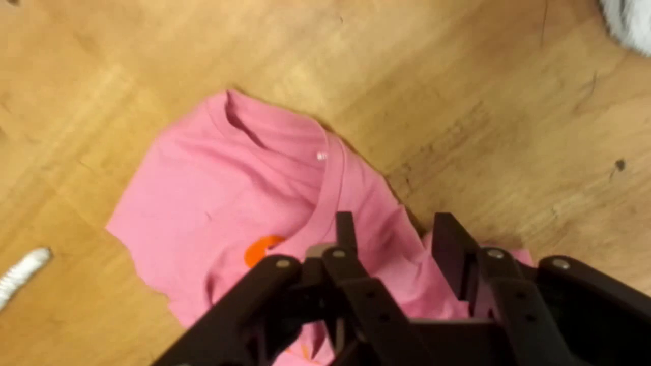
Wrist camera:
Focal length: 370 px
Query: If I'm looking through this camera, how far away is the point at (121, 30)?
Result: 0.228m.
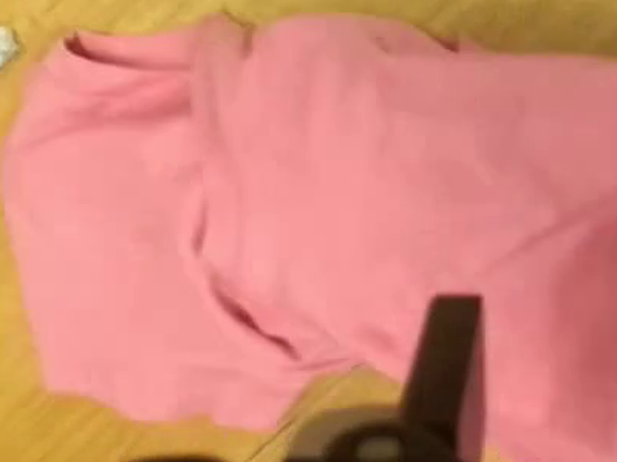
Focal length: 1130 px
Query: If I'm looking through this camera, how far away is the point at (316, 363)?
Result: 0.409m.
